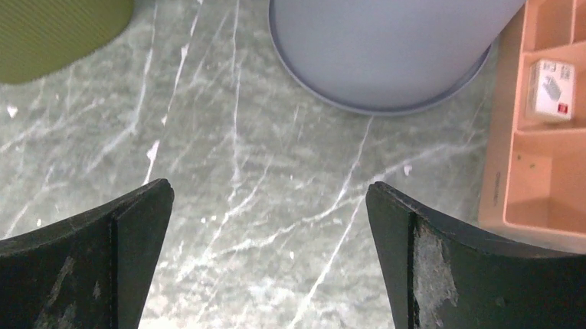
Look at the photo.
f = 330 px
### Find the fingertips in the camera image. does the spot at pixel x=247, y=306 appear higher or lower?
lower

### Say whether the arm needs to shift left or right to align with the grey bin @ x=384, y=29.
right

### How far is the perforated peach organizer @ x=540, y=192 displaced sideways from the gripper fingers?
9.9 inches right

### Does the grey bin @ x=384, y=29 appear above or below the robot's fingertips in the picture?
above

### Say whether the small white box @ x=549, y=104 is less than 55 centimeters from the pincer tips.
yes

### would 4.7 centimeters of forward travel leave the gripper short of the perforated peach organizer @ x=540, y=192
yes

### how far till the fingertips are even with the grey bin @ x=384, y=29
approximately 5.1 inches

